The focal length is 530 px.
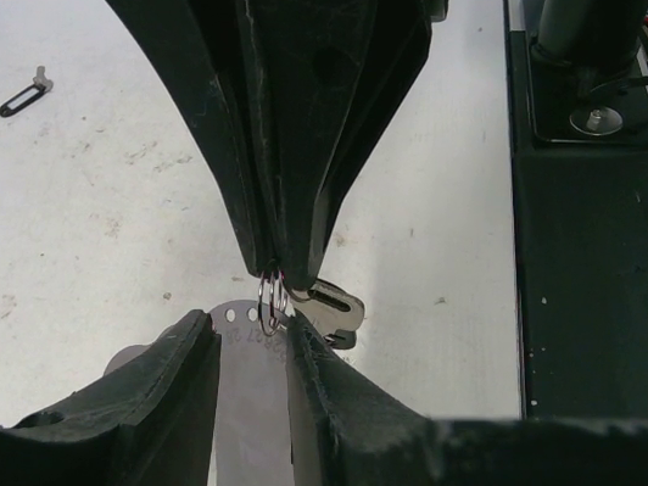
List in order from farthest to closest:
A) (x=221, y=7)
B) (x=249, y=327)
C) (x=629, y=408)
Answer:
1. (x=629, y=408)
2. (x=249, y=327)
3. (x=221, y=7)

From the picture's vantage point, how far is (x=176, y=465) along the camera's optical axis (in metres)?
0.09

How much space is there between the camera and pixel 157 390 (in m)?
0.08

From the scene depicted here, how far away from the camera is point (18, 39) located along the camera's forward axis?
549 mm

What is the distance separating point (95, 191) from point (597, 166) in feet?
1.10

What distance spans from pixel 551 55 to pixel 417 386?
0.873ft

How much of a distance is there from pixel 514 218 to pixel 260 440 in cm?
22.1

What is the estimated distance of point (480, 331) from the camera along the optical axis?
27.6cm

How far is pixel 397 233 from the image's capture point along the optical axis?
322mm

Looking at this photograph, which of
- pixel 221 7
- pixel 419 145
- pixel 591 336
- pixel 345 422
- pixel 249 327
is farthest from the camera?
pixel 419 145

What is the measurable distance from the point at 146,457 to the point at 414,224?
272 millimetres

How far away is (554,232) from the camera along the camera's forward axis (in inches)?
12.28

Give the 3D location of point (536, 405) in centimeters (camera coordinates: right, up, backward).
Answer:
(9.6, -7.4, -24.9)

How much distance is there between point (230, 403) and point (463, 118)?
11.36 inches

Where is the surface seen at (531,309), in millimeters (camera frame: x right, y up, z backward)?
(105, -35, -281)

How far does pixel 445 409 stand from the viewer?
251 mm

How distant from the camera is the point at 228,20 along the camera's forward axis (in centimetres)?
9.7

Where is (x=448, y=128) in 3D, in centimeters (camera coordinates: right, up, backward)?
(8.5, 7.9, -37.9)

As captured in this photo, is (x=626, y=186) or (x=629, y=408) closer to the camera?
(x=629, y=408)

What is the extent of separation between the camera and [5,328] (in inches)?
11.91

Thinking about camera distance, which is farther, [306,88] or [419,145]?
[419,145]

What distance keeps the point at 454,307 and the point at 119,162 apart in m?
0.27

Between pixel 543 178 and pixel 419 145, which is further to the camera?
pixel 419 145
